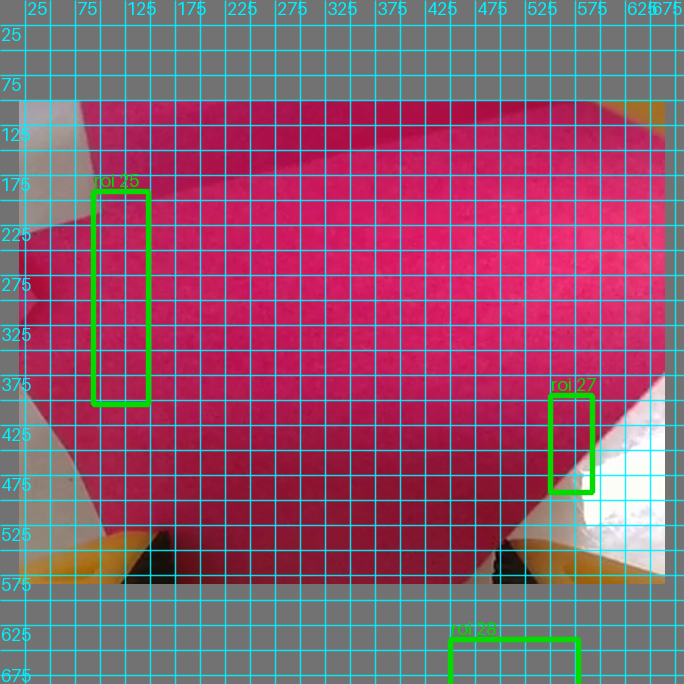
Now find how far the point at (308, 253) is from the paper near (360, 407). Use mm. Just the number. 22
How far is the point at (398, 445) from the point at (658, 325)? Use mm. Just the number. 38
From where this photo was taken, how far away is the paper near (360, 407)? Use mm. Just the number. 102
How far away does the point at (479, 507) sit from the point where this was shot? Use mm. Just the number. 104
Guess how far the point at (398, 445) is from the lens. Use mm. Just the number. 102
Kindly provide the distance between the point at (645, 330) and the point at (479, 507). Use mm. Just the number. 33
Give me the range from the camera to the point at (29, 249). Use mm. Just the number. 101
